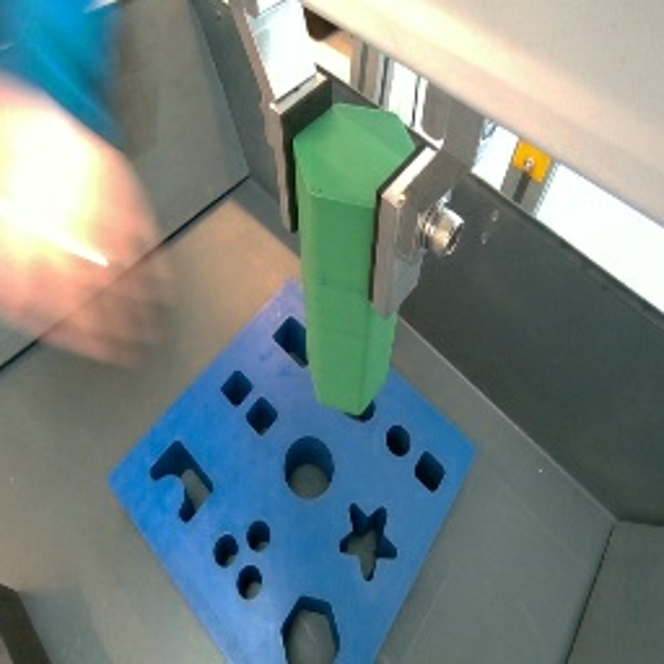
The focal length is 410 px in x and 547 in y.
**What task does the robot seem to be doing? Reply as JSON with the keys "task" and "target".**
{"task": "inserting a held peg into a matching hole", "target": "blue board with shaped holes"}

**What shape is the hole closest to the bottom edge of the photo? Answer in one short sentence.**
It is a hexagon.

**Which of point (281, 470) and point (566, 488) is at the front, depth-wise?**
Should be point (281, 470).

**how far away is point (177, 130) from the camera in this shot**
It's roughly 512mm from the lens.

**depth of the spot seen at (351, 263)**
The depth is 131mm.

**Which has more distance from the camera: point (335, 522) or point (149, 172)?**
Point (149, 172) is the farther one.

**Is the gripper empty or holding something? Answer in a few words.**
Holding a green block

